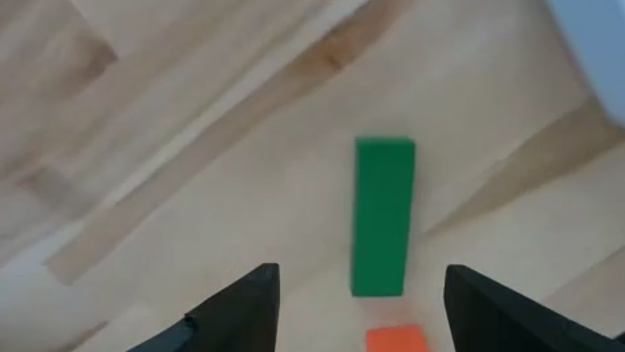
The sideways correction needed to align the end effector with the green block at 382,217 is 1.3 centimetres to the right.
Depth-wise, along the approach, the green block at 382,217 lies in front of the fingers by 9.0 centimetres.
